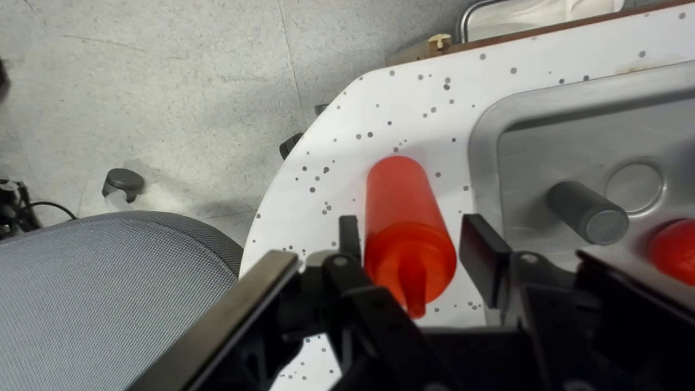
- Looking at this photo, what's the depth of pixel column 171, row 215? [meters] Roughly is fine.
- 0.38 meters.
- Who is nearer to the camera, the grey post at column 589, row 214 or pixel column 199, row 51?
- The grey post at column 589, row 214.
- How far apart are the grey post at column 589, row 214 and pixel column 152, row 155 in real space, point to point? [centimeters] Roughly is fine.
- 78 centimeters.
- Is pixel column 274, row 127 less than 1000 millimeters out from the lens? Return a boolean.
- True
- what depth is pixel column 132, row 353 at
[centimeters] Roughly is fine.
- 38 centimeters.
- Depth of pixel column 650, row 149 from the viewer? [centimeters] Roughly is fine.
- 27 centimeters.
